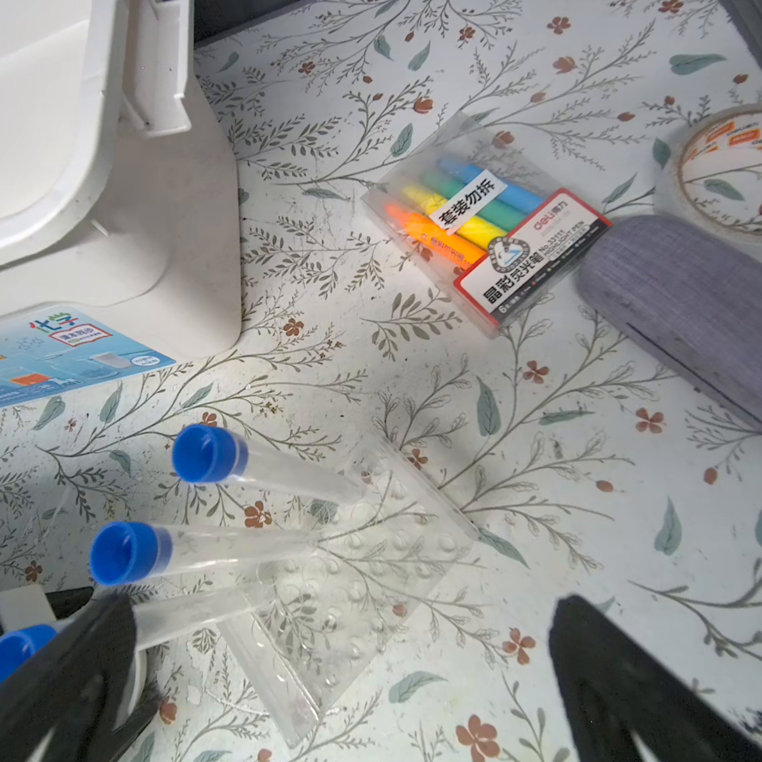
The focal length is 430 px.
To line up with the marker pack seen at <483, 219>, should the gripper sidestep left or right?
right
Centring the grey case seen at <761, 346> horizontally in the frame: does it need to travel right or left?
left
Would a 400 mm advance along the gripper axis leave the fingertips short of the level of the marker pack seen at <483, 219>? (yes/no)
no
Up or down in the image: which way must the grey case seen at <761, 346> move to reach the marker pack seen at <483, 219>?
up
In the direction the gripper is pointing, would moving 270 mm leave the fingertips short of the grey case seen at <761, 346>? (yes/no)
no
